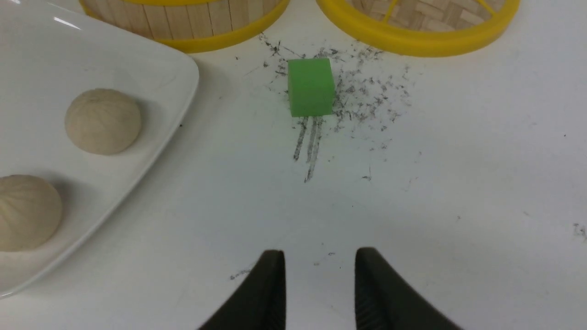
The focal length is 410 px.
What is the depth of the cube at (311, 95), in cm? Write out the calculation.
True size ≈ 4.7 cm
Opposite edges: (310, 59), (312, 116)
Size in pixels = √((312 − 310)² + (116 − 59)²) = 57 px
Distance = focal length × true size ÷ size in pixels = 410 × 4.7 ÷ 57 = 33.8 cm
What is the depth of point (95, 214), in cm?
29.4
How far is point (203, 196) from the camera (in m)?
0.311
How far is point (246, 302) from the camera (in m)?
0.086
